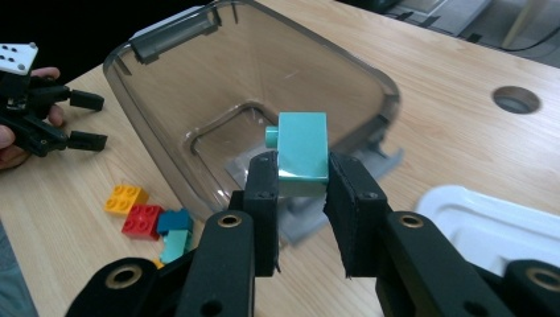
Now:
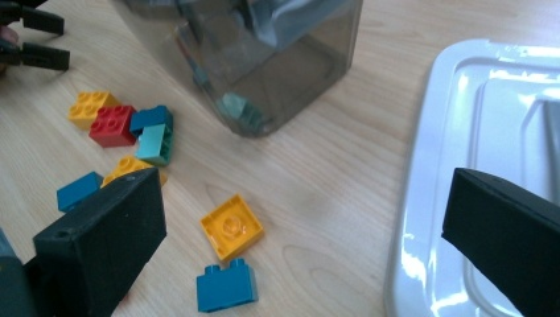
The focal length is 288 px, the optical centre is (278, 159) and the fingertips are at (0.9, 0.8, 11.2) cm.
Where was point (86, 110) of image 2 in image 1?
[120, 205]
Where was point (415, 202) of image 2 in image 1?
out of view
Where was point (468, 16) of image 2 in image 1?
[453, 154]
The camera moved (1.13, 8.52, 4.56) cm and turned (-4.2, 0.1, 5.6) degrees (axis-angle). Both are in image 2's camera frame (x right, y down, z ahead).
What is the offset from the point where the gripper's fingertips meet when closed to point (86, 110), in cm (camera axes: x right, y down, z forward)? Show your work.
Match in image 1: (120, 205)
Lens distortion: small
Corrected for the turn = (120, 205) rotated by (4.2, -0.1, -5.6) degrees = (125, 199)
Disparity in y = 199 − 110 = 89 px
Pixels from centre = 199 − 159 = 40 px
Depth = (focal length × move down − pixels from centre × move ahead) ÷ disparity = (288 × 8.52 − 40 × 4.56) ÷ 89 = (2453.76 − 182.4) ÷ 89 = 2271.36 ÷ 89 = 25.5 cm
Right of the camera ≈ -17.2 cm
Down from the camera ≈ -4.4 cm
From the fingertips = (right, down, depth) − fingertips = (-17.2, -4.4, 25.5) − (0.9, 0.8, 11.2) = (-18.1, -5.2, 14.3) cm
Would the fingertips close on that exact spot? no
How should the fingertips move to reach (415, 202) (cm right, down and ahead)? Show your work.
Match in image 1: out of view, so can't triangulate
Depth by eye ≈ 17.4 cm
Right of the camera = (x − centre x) × depth ÷ focal length = (415 − 278) × 17.4 ÷ 288 = 8.3 cm
Down from the camera = (y − centre y) × depth ÷ focal length = (202 − 159) × 17.4 ÷ 288 = 2.6 cm
From the fingertips = (right, down, depth) − fingertips = (8.3, 2.6, 17.4) − (0.9, 0.8, 11.2) = (7.4, 1.8, 6.2) cm
Would the fingertips close on that exact spot? no
